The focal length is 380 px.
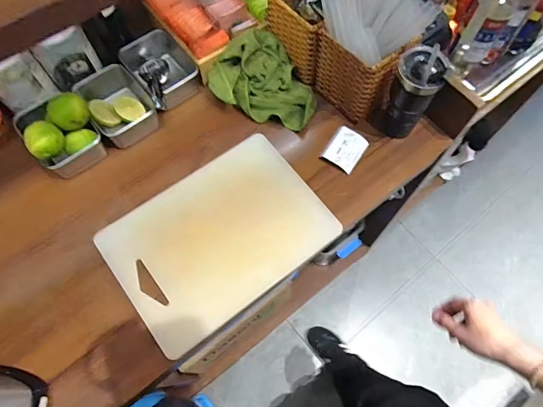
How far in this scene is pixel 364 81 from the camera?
63.7 centimetres

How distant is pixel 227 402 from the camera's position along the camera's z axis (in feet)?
4.153

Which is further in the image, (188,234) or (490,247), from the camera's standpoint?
(490,247)

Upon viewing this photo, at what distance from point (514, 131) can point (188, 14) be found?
1.470 m

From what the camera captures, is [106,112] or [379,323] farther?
[379,323]

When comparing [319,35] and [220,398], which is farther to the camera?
[220,398]

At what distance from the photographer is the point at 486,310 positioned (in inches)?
19.28

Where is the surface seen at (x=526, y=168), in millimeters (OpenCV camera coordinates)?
(1093, -150, 1567)

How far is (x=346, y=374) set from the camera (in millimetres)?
876

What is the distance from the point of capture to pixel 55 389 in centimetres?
56.6

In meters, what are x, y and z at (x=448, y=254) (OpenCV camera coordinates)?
(0.710, 0.208, 1.465)

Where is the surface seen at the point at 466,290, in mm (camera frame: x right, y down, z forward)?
(756, 339, 1403)

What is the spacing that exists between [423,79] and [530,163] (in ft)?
4.352

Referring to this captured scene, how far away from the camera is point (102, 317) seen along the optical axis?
60.6 cm

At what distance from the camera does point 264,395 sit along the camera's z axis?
128.5 centimetres

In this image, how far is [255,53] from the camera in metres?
0.749

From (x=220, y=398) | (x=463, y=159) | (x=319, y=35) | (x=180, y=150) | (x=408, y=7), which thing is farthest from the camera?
(x=463, y=159)

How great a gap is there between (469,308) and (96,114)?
695mm

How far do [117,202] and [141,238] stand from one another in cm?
10.2

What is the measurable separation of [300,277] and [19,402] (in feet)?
3.197

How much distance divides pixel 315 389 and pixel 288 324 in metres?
0.245

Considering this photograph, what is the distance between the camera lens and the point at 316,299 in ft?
4.520

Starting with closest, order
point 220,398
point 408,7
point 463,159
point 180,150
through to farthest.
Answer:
point 408,7
point 180,150
point 220,398
point 463,159
